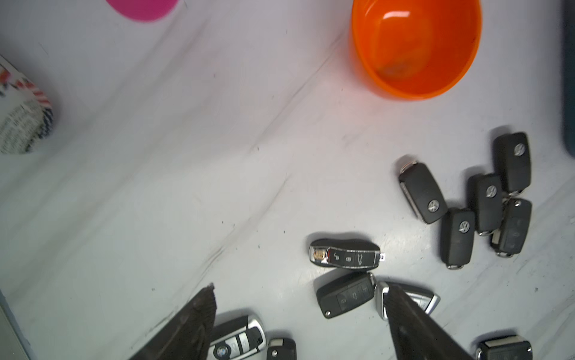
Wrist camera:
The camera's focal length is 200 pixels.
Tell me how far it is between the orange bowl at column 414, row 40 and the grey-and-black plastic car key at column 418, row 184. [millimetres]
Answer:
136
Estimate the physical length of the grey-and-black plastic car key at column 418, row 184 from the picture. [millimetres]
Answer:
67
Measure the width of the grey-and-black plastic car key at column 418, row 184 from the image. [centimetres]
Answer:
3.5
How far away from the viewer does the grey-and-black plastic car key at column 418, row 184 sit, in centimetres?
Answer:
21.7
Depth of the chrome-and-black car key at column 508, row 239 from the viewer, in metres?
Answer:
0.236
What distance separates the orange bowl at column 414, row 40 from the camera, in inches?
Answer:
7.9
